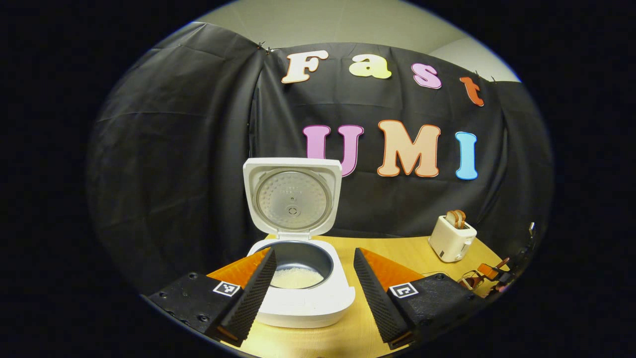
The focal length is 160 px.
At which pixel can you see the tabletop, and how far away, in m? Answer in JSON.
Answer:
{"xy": [422, 253], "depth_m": 0.507}

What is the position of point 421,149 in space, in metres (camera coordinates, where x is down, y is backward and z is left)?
(-0.173, -0.628, -0.490)

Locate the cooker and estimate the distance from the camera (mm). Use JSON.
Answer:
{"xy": [300, 293], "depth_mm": 200}

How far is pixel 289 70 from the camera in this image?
726 millimetres

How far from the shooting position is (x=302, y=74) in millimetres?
713

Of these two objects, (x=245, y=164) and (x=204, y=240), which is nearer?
(x=245, y=164)

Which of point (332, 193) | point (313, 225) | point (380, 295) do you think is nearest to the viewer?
point (380, 295)

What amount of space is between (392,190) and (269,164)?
606mm

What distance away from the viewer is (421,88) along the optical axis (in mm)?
552

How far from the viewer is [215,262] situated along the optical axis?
1.880 ft

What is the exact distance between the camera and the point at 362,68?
0.613m

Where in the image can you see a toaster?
(450, 239)

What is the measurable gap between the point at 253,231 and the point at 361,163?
72.9 centimetres

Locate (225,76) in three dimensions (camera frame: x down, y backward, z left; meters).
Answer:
(-0.584, -0.508, 0.453)

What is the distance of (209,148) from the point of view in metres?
0.554

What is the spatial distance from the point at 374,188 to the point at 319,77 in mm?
737

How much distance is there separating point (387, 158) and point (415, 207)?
0.318m

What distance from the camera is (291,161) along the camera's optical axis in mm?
339

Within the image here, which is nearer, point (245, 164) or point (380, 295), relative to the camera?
point (380, 295)

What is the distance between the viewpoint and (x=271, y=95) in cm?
74.1
